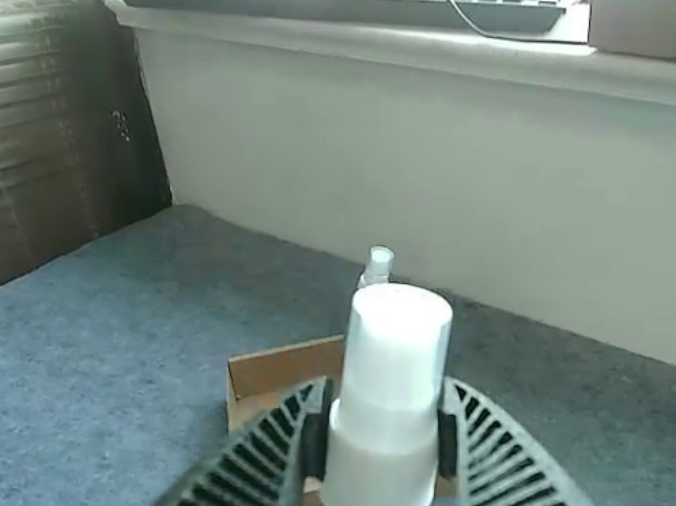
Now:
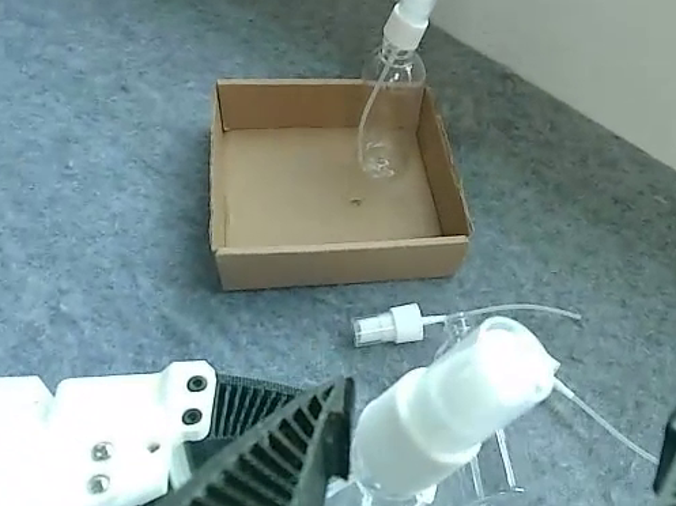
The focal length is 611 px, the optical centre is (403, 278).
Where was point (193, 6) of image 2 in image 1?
[202, 304]
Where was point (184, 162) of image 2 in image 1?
[205, 433]
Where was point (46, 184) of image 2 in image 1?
[87, 477]
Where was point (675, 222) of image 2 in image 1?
[643, 396]
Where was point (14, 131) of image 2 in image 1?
[57, 436]
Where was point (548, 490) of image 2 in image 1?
out of view
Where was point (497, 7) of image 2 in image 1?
[446, 254]
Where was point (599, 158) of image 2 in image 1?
[562, 355]
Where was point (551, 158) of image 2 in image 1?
[521, 363]
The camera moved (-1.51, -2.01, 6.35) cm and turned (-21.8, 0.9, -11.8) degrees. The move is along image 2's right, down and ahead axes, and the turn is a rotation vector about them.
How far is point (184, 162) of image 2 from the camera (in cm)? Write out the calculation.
Match in image 1: (205, 433)
Lens distortion: small
With the camera's turn undone = (205, 433) rotated by (21.8, -0.9, 11.8) degrees = (193, 154)
Shift in x = 193 - 184 = 9 px, too small to triangulate
Depth by eye ≈ 43.8 cm
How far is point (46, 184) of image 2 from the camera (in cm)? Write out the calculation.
Match in image 1: (87, 477)
Lens distortion: small
With the camera's turn undone = (87, 477) rotated by (21.8, -0.9, 11.8) degrees = (74, 172)
Shift in x = 74 - 46 = 28 px
Pixels from centre = 74 - 403 = -329 px
Depth = (focal length * move right - pixels from centre * move ahead) / shift = (611 * (-1.51) - (-329) * 6.35) / 28 = (-922.61 - (-2089.15)) / 28 = 1166.54 / 28 = 41.7 cm
